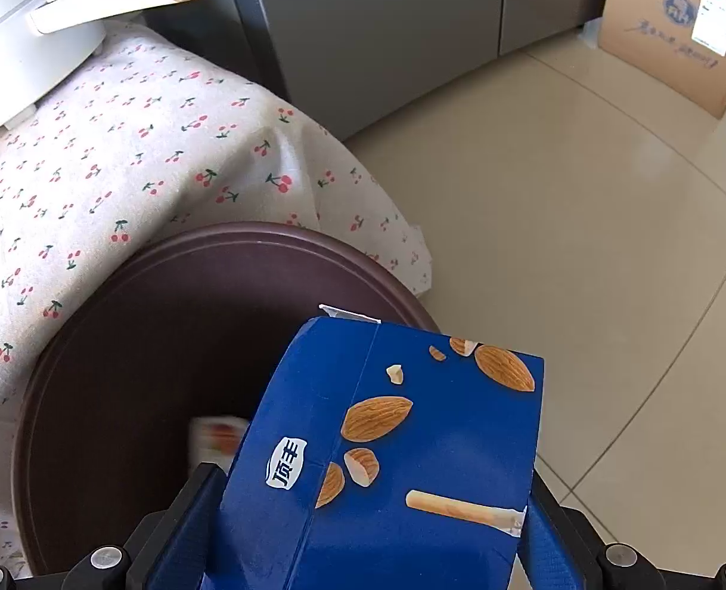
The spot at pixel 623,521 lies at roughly 34.0 centimetres from the camera.
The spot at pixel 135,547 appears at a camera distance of 6.8 centimetres.
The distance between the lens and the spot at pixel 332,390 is 10.9 centimetres.
